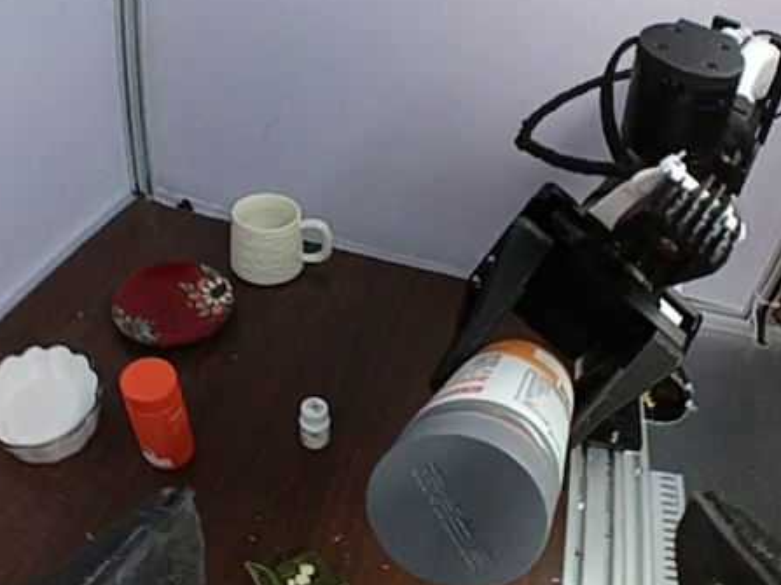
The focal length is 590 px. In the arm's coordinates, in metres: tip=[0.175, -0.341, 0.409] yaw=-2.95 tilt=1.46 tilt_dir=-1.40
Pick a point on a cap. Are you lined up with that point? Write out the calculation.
Cap: pixel (149, 381)
Where the gripper would land if it went straight down: below the picture
Offset right in the picture ≈ -0.216 m
Offset up in the picture ≈ 0.267 m
Picture right, in the arm's axes = (cos(yaw), sin(yaw)) = (cos(-2.95), sin(-2.95)) = (-0.982, -0.190)
Picture up, in the arm's axes = (-sin(yaw), cos(yaw)) = (0.190, -0.982)
Move = offset right × picture right + offset up × picture up = -0.216 × (-0.982, -0.190) + 0.267 × (0.190, -0.982) = (0.263, -0.221) m
Target = tip + move = (0.175, -0.341) + (0.263, -0.221) = (0.438, -0.562) m
Length of the move = √(0.263² + (-0.221)²) = 0.344 m
Lined up (within 0.02 m)? 0.344 ≥ 0.02, so no
